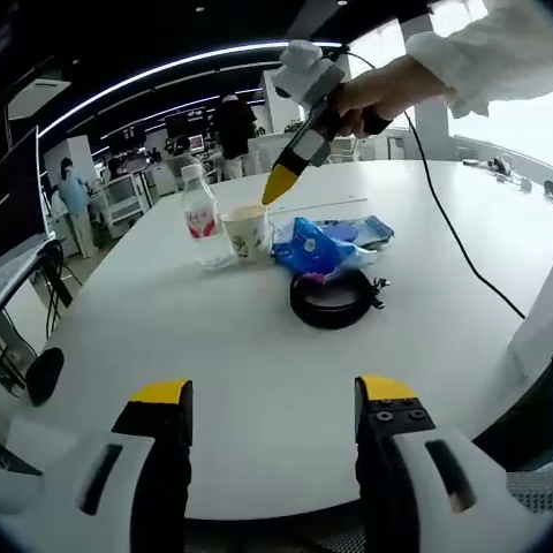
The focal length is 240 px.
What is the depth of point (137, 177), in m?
2.840
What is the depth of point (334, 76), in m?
0.192
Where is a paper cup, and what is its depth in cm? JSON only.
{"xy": [247, 224], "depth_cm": 36.0}
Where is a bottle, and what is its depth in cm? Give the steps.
Pixel: (198, 198)
Endpoints: (187, 222), (217, 212)
Apparent size = √((217 − 187)² + (222 − 212)²) = 32 px
Physical size ≈ 4.9 cm
Depth = focal length × physical size ÷ apparent size = 240 × 4.9 ÷ 32 = 36.8 cm
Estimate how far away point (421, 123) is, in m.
2.179
